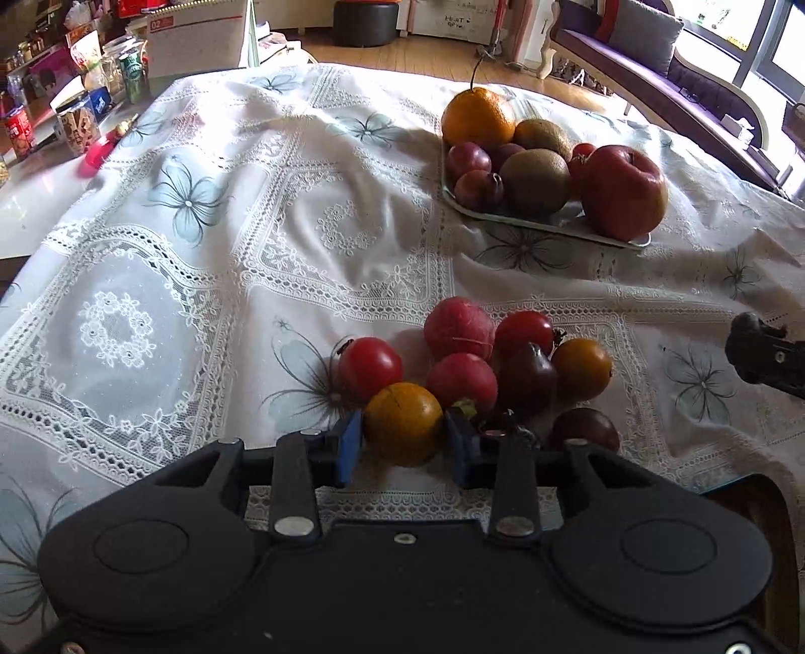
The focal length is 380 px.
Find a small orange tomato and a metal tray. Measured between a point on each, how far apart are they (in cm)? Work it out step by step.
Small orange tomato: at (403, 421), depth: about 14.6 cm
Metal tray: at (524, 218), depth: about 27.6 cm
Difference in the image plane: about 15.4 cm
Depth difference = 27.6 - 14.6 = 13.0 cm
Straight-line distance = sqrt(difference in the image plane^2 + depth difference^2) = sqrt(15.4^2 + 13.0^2) = 20.2 cm
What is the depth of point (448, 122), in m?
0.300
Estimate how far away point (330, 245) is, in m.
0.256
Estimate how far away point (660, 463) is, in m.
0.187
